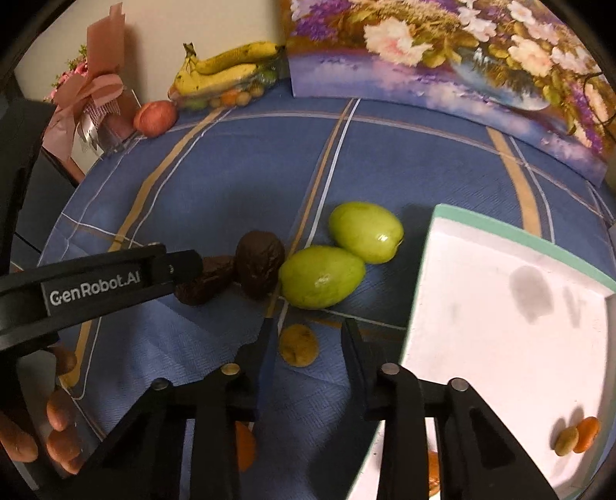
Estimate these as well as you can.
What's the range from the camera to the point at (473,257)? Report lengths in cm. ~14.6 centimeters
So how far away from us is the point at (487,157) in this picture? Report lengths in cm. ~18.5 centimeters
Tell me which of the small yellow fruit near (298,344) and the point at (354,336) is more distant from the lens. the small yellow fruit near (298,344)
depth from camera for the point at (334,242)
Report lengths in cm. ~17.1 centimeters
